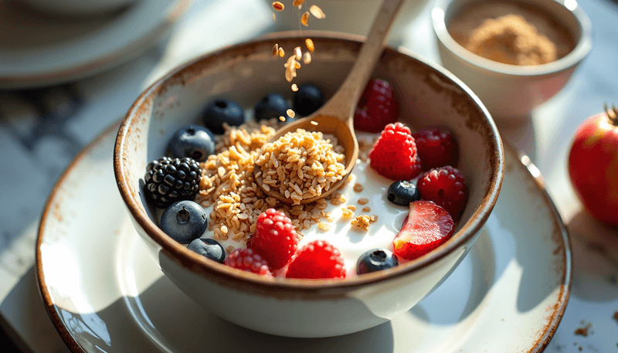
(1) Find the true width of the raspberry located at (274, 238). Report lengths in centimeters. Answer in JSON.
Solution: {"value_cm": 2.1}
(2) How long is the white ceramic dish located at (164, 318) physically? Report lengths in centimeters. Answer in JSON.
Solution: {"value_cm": 19.9}
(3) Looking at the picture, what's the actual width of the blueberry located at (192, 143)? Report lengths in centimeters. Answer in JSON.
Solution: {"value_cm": 1.9}
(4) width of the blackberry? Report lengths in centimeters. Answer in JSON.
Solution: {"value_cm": 1.7}
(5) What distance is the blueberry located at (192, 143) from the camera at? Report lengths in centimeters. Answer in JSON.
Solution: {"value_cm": 28.2}
